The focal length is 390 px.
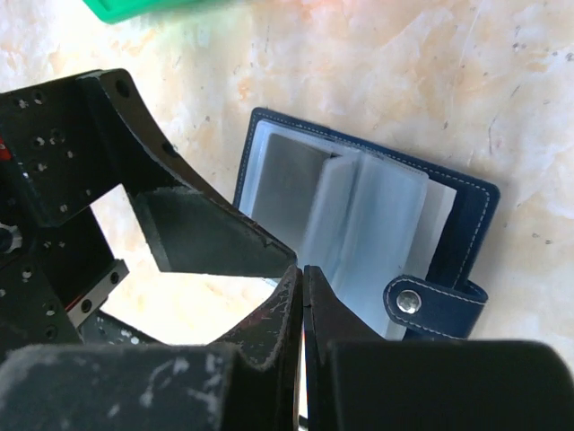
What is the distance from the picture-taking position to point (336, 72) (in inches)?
8.35

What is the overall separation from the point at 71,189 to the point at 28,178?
18mm

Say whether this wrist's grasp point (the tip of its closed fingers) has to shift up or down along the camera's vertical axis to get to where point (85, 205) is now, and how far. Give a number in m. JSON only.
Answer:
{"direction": "up", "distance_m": 0.026}

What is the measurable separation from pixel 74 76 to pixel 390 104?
0.473 feet

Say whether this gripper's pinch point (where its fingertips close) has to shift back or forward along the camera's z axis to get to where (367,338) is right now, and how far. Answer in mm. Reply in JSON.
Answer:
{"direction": "back", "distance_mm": 71}

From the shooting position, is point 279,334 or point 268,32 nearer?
point 279,334

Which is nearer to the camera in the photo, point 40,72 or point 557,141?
point 557,141

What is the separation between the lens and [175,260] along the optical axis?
0.202 metres

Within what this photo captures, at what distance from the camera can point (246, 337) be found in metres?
0.080

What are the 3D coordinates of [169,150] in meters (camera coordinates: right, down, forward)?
(-0.055, -0.030, 0.185)

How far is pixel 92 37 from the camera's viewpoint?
14.14 inches

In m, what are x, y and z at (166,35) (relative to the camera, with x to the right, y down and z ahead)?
(-0.090, -0.135, 0.297)

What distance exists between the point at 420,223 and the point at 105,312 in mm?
339

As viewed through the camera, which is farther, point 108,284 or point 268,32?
point 268,32

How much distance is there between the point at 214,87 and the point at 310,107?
0.082 metres

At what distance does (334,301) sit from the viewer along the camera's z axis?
0.103 meters

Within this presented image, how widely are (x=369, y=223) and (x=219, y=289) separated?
0.142 metres

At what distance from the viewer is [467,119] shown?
0.567ft

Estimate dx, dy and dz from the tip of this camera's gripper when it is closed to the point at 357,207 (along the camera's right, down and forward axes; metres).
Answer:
(0.029, -0.025, 0.051)

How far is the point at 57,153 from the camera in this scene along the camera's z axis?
0.522ft

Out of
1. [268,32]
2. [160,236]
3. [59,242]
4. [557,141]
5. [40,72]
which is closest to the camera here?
[557,141]

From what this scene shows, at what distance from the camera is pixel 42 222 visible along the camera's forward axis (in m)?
0.158

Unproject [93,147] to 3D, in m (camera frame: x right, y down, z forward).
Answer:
(-0.084, -0.029, 0.175)

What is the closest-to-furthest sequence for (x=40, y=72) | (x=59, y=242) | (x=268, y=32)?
(x=59, y=242) → (x=268, y=32) → (x=40, y=72)

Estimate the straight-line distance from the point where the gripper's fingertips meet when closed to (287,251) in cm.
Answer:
3.4

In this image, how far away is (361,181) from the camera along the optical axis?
0.197 meters

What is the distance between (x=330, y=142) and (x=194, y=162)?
123 mm
